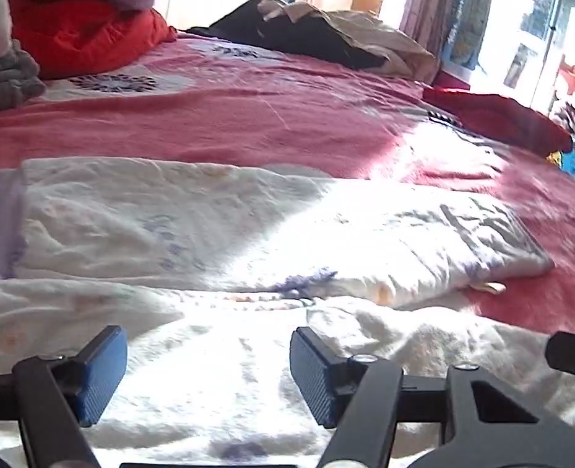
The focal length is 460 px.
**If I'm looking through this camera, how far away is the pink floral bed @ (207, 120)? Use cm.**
47.6 centimetres, roughly.

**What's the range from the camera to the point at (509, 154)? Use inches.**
Its depth is about 29.5 inches.

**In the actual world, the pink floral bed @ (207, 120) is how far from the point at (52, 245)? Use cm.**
They're about 29.5 centimetres apart.

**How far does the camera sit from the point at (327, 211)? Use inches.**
About 13.4 inches.

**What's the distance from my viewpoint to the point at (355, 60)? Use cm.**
Approximately 110.9 centimetres.

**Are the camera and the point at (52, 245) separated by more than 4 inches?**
yep

